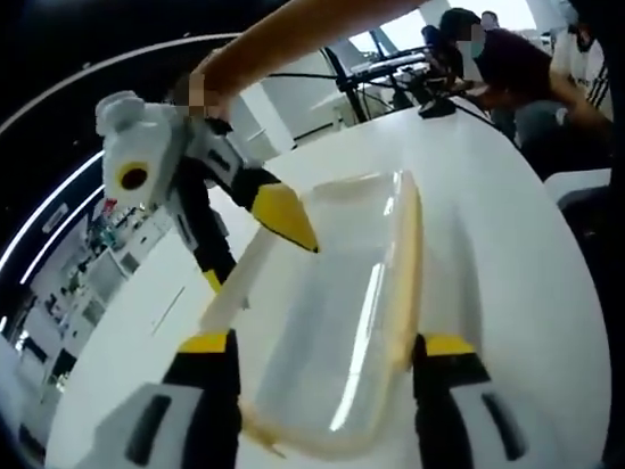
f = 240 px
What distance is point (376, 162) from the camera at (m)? 0.409 metres
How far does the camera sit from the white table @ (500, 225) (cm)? 17.5 centimetres
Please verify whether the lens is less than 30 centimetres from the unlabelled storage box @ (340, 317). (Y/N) Y
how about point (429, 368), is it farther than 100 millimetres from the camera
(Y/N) N
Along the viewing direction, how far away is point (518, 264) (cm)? 13.8 centimetres
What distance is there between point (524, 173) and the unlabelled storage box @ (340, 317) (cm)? 26.8 centimetres
